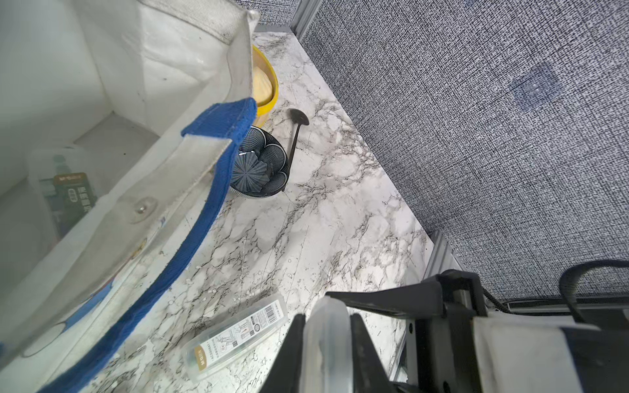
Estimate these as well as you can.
Q1. Could you tell me how far apart the black spoon @ (299,119) and the spot at (81,123) really are?
A1. 13.3 inches

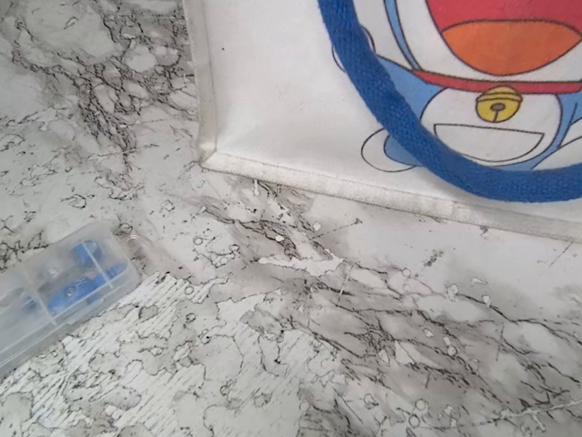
Q2. Could you tell me how far apart the blue compass @ (26,317) and the spot at (96,348) really are?
A2. 1.4 inches

